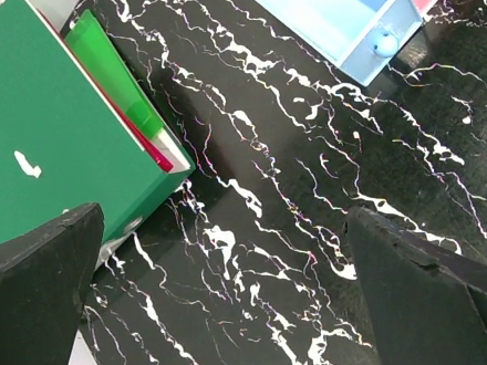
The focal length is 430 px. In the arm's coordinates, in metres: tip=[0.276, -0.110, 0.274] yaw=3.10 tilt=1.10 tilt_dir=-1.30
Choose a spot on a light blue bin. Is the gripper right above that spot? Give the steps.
Light blue bin: at (356, 16)
Going straight down, the gripper lands at: (383, 218)
Error right in the picture ≈ -0.015 m
Error up in the picture ≈ 0.189 m
Picture right, in the arm's axes = (cos(yaw), sin(yaw)) = (cos(3.10), sin(3.10)) = (-0.999, 0.042)
Picture up, in the arm's axes = (-sin(yaw), cos(yaw)) = (-0.042, -0.999)
Move = error right × picture right + error up × picture up = -0.015 × (-0.999, 0.042) + 0.189 × (-0.042, -0.999) = (0.007, -0.189) m
New position = tip + move = (0.276, -0.110) + (0.007, -0.189) = (0.283, -0.299) m
Distance to move = √(0.007² + (-0.189)²) = 0.189 m
Lined up (within 0.02 m)? 0.189 ≥ 0.02, so no
